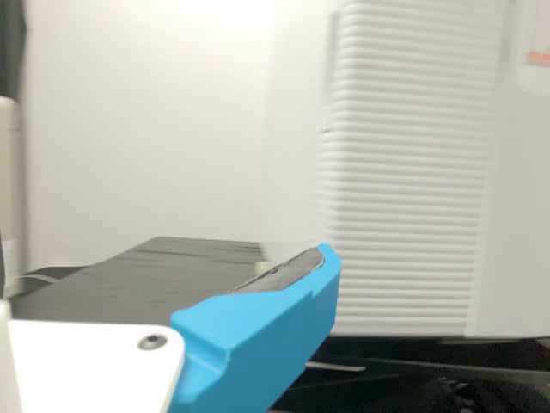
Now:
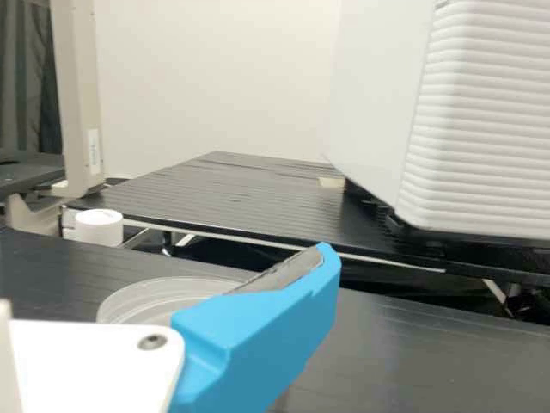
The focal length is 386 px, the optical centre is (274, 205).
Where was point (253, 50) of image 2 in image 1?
[196, 136]
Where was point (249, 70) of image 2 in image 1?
[193, 154]
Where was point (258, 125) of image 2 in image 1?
[203, 206]
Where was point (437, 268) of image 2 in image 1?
[358, 365]
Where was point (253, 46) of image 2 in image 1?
[195, 133]
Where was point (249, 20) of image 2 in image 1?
[191, 110]
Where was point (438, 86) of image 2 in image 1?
[330, 203]
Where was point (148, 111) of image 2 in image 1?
[90, 196]
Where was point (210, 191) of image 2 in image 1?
[139, 290]
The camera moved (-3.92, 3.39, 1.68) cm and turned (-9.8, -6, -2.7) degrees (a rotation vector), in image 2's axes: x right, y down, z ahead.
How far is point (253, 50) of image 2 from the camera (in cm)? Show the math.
Match in image 1: (196, 136)
Lens distortion: small
Without the rotation = (196, 136) rotated by (9.8, 6, 2.7) degrees = (240, 64)
Shift in y = 64 - 50 = 14 px
Pixels from centre = 64 - 205 = -141 px
Depth = (focal length * move down - pixels from centre * move ahead) / shift = (386 * 3.39 - (-141) * 1.68) / 14 = (1308.54 - (-236.88)) / 14 = 1545.42 / 14 = 110.4 cm
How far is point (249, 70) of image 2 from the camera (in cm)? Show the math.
Match in image 1: (193, 154)
Lens distortion: small
Without the rotation = (193, 154) rotated by (9.8, 6, 2.7) degrees = (236, 83)
Shift in x = 236 - 249 = -13 px
Pixels from centre = 236 - 274 = -38 px
Depth = (focal length * move right - pixels from centre * move ahead) / shift = (386 * (-3.92) - (-38) * 1.68) / (-13) = (-1513.12 - (-63.84)) / (-13) = -1449.28 / (-13) = 111.5 cm
